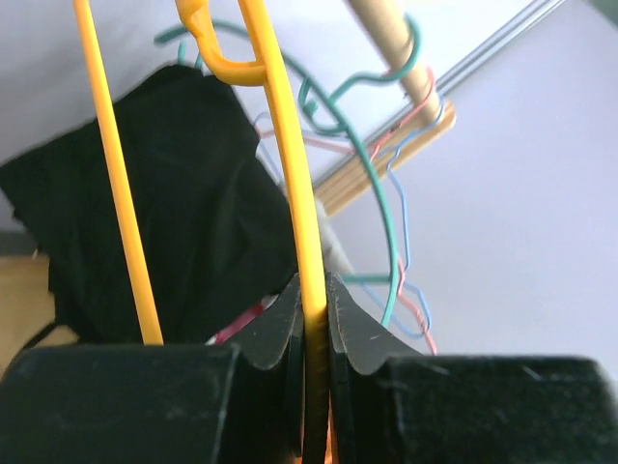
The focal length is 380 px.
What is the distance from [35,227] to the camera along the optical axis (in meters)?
0.280

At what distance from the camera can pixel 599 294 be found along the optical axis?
69.9 centimetres

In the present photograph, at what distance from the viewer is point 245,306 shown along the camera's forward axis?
0.290 meters

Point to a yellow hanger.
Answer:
[288,164]

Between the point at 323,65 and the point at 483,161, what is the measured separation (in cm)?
41.9

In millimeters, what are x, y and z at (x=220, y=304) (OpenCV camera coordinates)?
(-71, 54, 287)

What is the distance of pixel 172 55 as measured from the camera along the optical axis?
1.488 feet

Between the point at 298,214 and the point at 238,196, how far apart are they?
0.204 meters

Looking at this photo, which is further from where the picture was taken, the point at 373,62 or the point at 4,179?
the point at 373,62

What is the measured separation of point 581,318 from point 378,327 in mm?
805

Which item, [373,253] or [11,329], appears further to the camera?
[373,253]

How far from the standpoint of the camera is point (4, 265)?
1.612ft

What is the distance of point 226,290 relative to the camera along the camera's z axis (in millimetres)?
287

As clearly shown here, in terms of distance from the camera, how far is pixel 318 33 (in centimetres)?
53.6

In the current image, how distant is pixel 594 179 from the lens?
71.1 cm

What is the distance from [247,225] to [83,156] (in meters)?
0.139

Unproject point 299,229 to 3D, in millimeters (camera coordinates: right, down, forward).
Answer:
(-4, -1, 106)

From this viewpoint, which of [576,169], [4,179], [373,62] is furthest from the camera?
[576,169]
